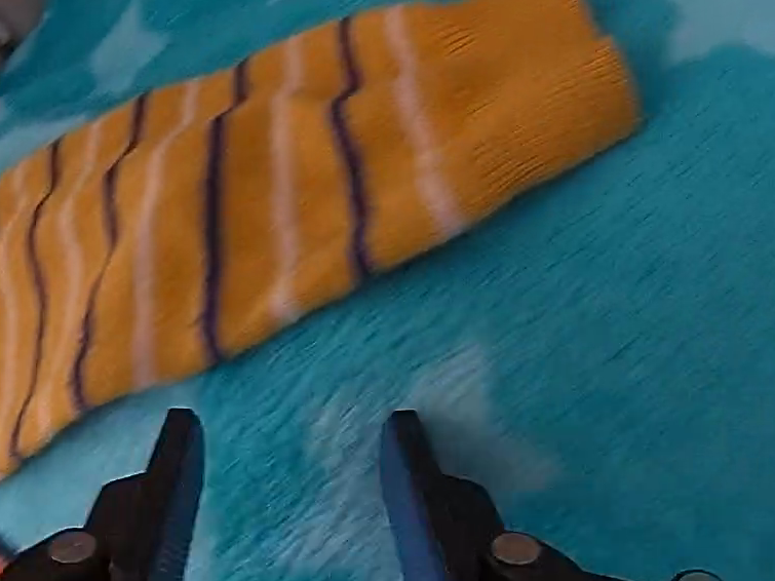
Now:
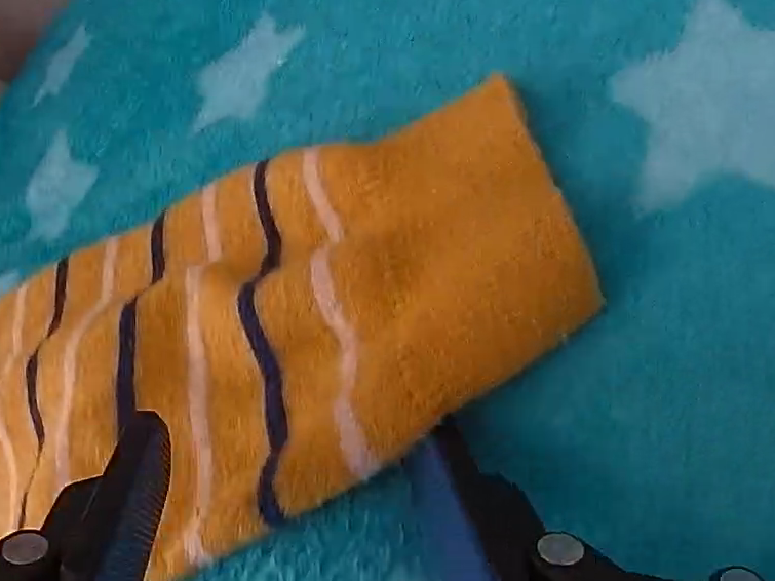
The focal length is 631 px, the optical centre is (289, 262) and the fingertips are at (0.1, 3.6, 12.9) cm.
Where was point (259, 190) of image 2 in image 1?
[343, 37]
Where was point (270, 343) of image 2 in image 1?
[355, 143]
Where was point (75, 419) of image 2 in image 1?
[160, 209]
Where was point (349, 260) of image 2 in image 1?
[429, 83]
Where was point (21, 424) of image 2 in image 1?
[92, 229]
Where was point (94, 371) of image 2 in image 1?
[185, 163]
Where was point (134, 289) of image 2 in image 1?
[220, 110]
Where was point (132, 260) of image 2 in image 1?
[216, 92]
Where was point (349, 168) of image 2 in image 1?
[428, 20]
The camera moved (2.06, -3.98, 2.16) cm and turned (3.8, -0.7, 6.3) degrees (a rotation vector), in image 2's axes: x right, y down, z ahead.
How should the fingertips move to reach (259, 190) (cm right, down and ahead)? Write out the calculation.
Match in image 1: (343, 37)
Lens distortion: too large to triangulate
Depth by eye ≈ 16.8 cm
Right of the camera = (x − centre x) × depth / focal length = (259 − 289) × 16.8 / 631 = -0.8 cm
Down from the camera = (y − centre y) × depth / focal length = (190 − 262) × 16.8 / 631 = -1.9 cm
Offset = (right, down, depth) − fingertips = (-0.8, -1.9, 16.8) − (0.1, 3.6, 12.9) = (-0.9, -5.5, 3.9) cm
Between the fingers? no
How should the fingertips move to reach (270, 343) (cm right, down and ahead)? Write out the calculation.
Match in image 1: (355, 143)
Lens distortion: small
Corrected for the turn = (355, 143) rotated by (-3.8, 0.7, -6.3) degrees = (351, 179)
Parallax in y = 179 − 343 = -164 px
Pixels from centre = 179 − 262 = -83 px
Depth = (focal length × move down − pixels from centre × move ahead) / parallax = (631 × (-3.98) − (-83) × 2.16) / (-164) = (-2511.38 − (-179.28)) / (-164) = -2332.1 / (-164) = 14.2 cm
Right of the camera = (x − centre x) × depth / focal length = (270 − 289) × 14.2 / 631 = -0.4 cm
Down from the camera = (y − centre y) × depth / focal length = (343 − 262) × 14.2 / 631 = 1.8 cm
Offset = (right, down, depth) − fingertips = (-0.4, 1.8, 14.2) − (0.1, 3.6, 12.9) = (-0.5, -1.8, 1.3) cm
Between the fingers? no
